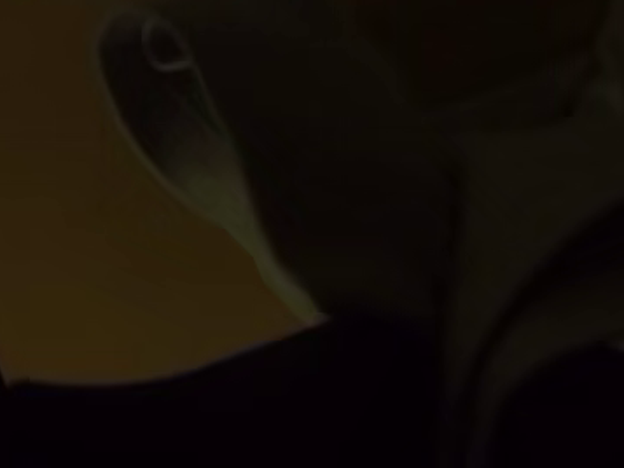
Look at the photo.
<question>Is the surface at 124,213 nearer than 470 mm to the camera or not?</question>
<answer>Yes.</answer>
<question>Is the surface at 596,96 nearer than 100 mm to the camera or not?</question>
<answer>No.</answer>
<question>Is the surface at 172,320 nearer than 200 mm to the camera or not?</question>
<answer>No.</answer>
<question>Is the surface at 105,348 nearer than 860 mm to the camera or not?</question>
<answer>Yes.</answer>
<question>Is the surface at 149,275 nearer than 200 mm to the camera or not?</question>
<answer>No.</answer>
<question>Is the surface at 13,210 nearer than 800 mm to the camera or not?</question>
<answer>Yes.</answer>
